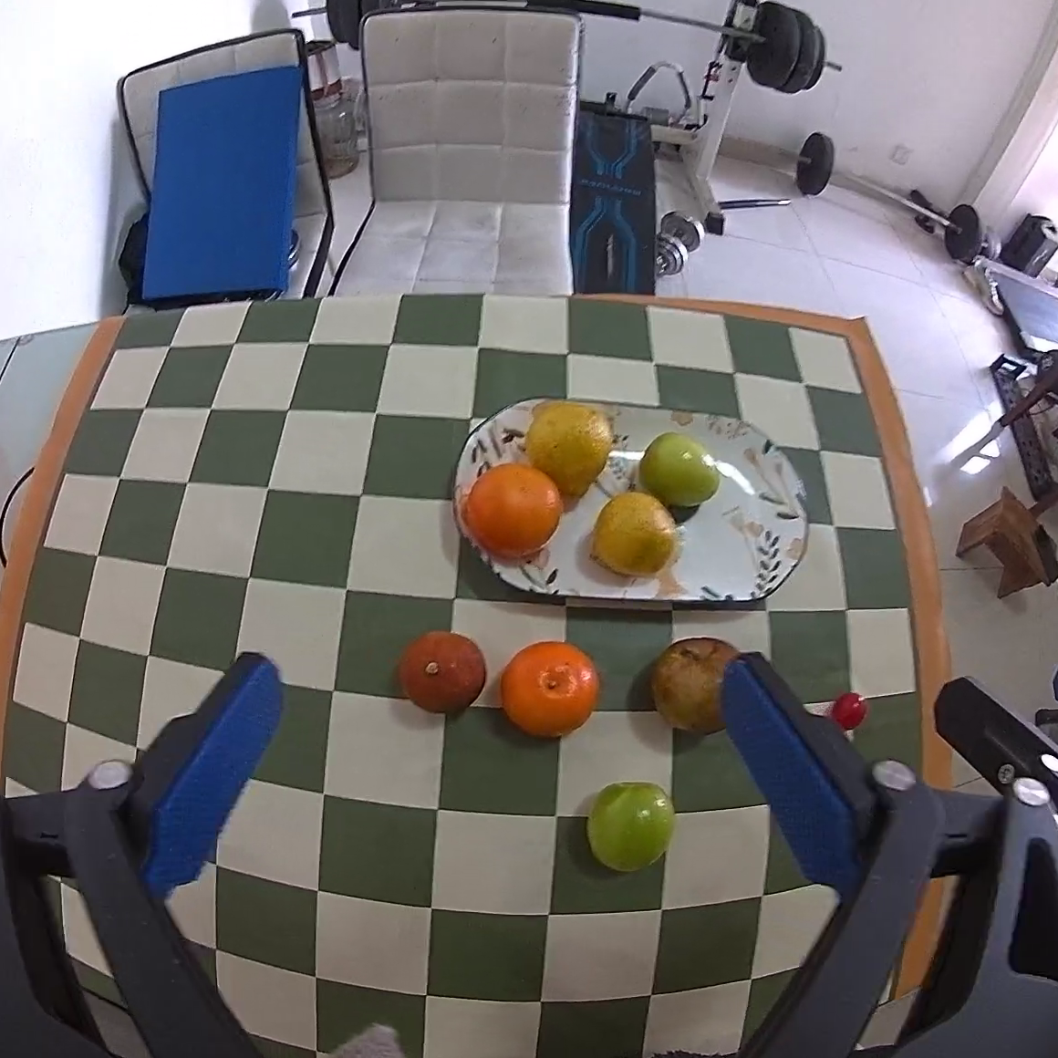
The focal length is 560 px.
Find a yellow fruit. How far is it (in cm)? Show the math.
Pixel: (571, 438)
Edges: (528, 431), (604, 462)
Size in pixels = √((604 − 528)² + (462 − 431)²) = 82 px
Physical size ≈ 5.7 cm
Depth = focal length × physical size ÷ size in pixels = 560 × 5.7 ÷ 82 = 38.9 cm
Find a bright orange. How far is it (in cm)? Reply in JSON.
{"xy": [550, 680], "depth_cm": 32.6}
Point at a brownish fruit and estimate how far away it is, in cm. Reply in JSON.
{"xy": [687, 676], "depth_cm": 32.0}
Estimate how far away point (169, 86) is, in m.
0.712
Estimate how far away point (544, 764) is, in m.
0.345
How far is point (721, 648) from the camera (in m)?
0.336
